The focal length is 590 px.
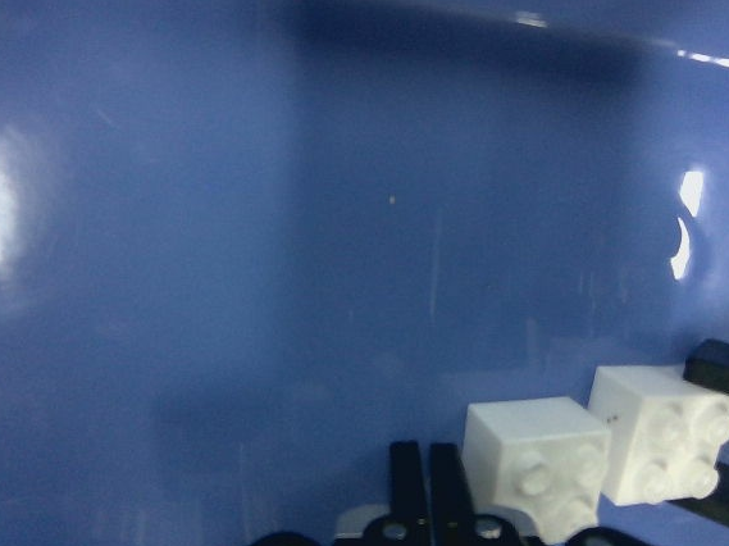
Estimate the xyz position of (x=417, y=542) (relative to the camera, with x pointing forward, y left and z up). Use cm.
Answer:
(11.0, -1.0, -5.0)

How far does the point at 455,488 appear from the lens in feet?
0.434

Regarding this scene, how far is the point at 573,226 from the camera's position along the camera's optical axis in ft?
0.501

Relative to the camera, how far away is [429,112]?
0.133 meters

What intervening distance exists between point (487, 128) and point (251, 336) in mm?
73

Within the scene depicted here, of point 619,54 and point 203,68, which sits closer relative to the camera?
point 203,68

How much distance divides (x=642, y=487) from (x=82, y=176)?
0.508ft

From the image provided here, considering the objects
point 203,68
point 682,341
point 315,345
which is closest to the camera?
point 203,68

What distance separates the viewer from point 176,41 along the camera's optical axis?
0.115 meters

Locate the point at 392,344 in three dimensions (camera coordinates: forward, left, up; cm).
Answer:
(14.7, -0.7, -1.8)

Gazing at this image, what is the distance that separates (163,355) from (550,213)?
0.099m

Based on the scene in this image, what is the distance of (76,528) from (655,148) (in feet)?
0.556

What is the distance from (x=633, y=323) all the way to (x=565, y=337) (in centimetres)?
2.3

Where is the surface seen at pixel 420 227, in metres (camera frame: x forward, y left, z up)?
(0.141, -0.013, 0.011)

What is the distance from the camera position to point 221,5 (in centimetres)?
11.5

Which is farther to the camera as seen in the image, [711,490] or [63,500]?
[711,490]

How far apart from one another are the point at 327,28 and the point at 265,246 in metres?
0.048

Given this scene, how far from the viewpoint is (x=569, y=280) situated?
0.157 m

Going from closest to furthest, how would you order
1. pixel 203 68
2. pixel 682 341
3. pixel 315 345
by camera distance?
pixel 203 68
pixel 315 345
pixel 682 341

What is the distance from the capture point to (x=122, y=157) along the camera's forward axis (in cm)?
11.8

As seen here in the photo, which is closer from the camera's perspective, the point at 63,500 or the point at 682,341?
the point at 63,500

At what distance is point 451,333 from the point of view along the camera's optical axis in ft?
0.496

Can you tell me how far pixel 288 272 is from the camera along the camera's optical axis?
5.30 inches
